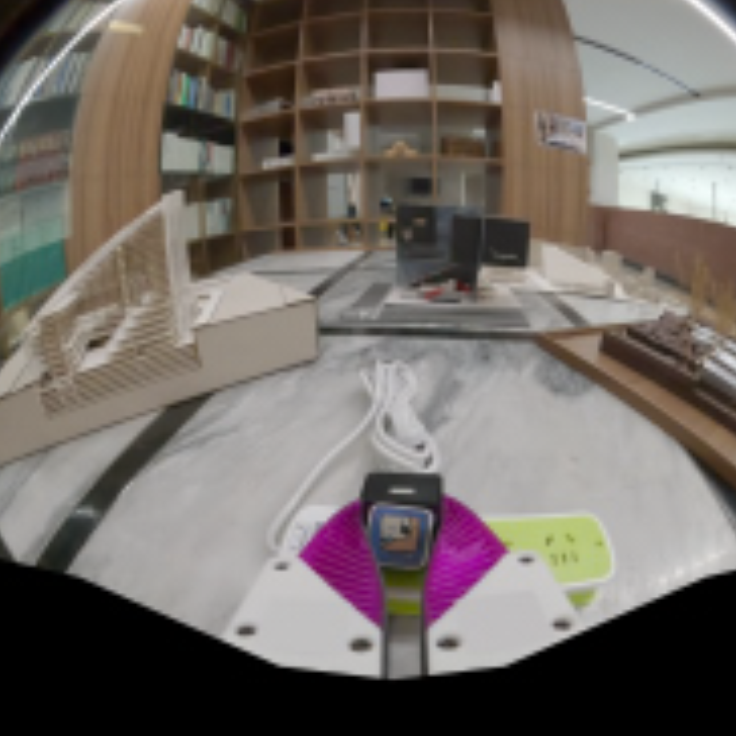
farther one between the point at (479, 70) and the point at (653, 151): The point at (653, 151).
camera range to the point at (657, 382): 37.2 centimetres.
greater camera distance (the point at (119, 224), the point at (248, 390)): The point at (119, 224).
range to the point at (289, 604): 7.6 centimetres.
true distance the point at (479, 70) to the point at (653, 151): 534.6 centimetres.
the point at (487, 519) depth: 20.0 centimetres.
